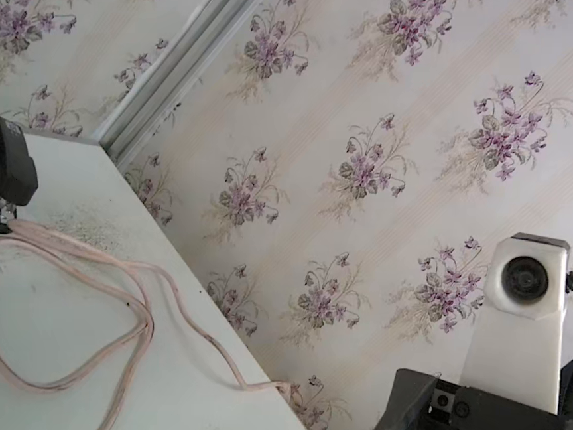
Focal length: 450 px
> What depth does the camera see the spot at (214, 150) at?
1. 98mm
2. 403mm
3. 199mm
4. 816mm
4.
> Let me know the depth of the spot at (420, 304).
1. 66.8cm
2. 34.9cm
1.
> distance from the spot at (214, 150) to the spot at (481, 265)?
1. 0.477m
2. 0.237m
1.
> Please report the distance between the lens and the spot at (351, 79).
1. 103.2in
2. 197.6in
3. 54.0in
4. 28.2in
4.
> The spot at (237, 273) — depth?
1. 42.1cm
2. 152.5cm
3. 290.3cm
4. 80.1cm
4.
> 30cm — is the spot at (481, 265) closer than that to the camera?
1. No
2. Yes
1.
